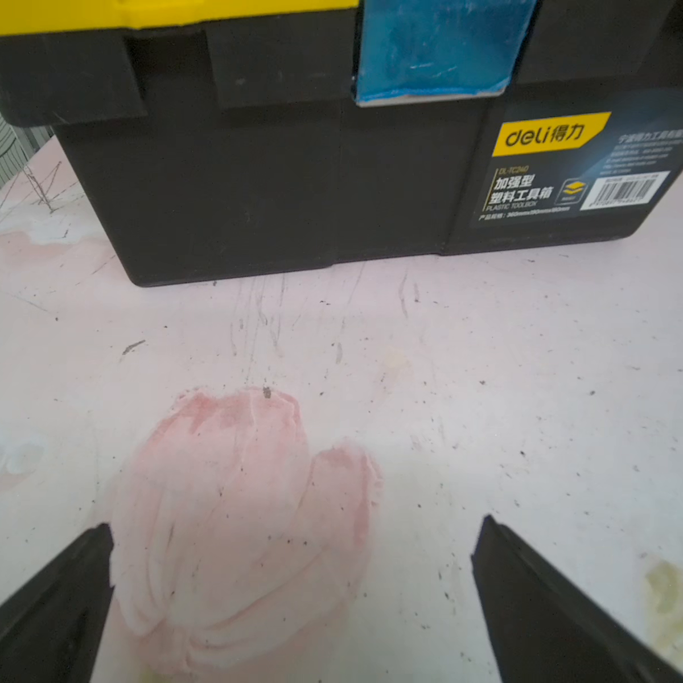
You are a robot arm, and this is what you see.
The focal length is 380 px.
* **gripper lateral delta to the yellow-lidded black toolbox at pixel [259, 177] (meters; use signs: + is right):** -0.018
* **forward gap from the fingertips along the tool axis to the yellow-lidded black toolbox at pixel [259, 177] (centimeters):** 14.2
